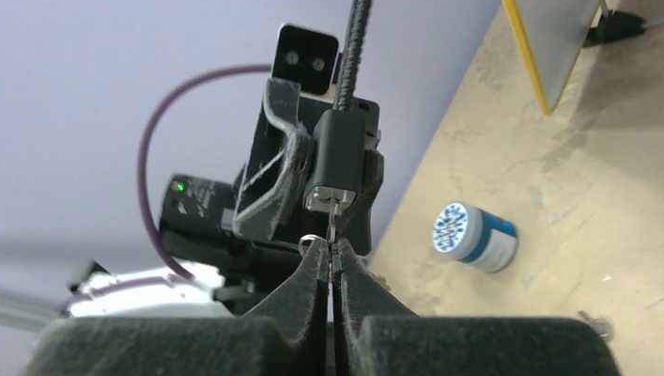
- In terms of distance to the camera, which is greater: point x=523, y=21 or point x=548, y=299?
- Point x=548, y=299.
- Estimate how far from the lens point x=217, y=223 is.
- Looks like 290 mm.
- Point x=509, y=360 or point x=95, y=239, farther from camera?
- Point x=95, y=239 is farther.
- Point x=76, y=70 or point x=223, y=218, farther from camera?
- Point x=76, y=70 is the more distant one.
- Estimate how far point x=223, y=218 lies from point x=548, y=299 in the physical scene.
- roughly 311 mm
